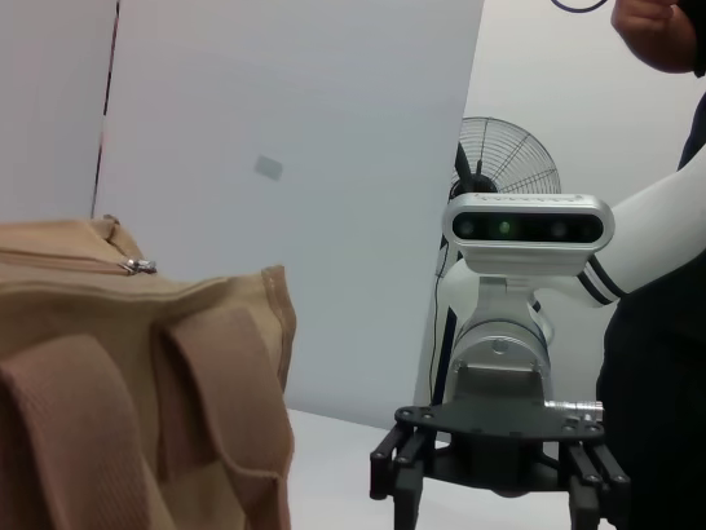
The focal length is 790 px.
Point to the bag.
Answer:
(113, 409)

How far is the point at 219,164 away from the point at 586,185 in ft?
4.359

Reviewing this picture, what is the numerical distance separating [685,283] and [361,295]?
349 mm

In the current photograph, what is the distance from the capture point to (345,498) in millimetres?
685

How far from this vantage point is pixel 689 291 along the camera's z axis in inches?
33.89

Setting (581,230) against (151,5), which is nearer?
(581,230)

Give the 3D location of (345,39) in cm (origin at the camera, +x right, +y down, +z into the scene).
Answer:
(-0.8, -24.4, 85.3)

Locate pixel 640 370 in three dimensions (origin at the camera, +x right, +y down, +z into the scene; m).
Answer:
(0.326, 0.120, 0.909)

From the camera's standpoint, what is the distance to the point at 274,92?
867 mm

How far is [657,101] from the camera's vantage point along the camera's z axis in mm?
1952

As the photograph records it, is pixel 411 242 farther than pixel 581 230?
Yes

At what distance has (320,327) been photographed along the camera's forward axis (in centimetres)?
89.4

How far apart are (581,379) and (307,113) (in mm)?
1489

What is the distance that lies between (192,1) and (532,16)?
4.187 ft

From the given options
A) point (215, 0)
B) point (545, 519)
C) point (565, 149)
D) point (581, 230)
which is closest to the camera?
point (581, 230)

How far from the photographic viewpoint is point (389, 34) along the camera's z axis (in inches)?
33.42

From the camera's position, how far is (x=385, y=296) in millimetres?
886

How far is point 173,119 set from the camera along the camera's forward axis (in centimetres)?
88.2
